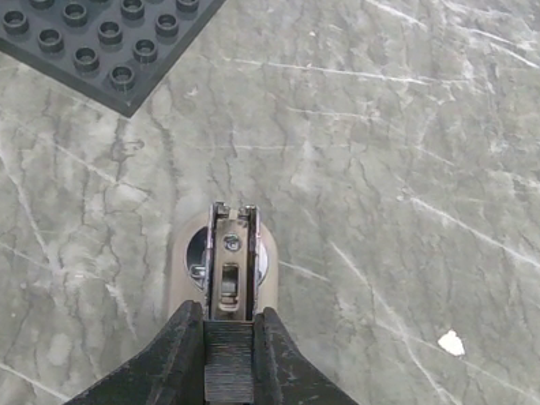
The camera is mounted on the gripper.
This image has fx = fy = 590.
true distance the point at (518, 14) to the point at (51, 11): 21.7 cm.
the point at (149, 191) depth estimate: 21.6 cm.
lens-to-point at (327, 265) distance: 21.4 cm.
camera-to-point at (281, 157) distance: 23.3 cm.
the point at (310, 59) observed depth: 25.9 cm.
